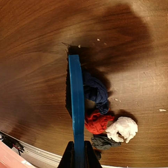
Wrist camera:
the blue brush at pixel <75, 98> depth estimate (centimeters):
7.6
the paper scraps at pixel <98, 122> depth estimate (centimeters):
14.4
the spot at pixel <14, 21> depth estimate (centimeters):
13.2
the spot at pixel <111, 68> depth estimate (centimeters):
12.2
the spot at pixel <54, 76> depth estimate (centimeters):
15.6
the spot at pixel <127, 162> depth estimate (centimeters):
20.6
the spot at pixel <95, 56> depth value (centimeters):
12.2
